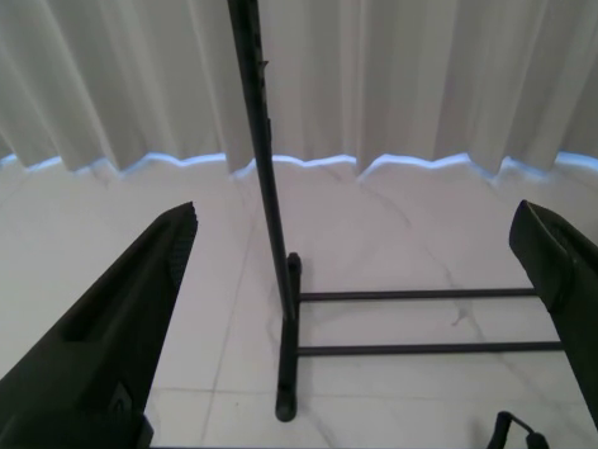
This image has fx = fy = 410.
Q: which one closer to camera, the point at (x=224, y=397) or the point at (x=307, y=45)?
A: point at (x=224, y=397)
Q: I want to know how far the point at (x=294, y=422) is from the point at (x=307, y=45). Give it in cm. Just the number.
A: 95.3
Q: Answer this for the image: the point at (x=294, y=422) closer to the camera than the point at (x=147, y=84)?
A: yep
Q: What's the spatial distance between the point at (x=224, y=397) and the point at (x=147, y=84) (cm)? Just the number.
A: 94.4
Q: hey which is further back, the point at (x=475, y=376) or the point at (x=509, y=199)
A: point at (x=509, y=199)
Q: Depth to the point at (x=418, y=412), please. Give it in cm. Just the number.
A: 78.3
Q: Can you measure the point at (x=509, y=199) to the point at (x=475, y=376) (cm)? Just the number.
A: 59.8
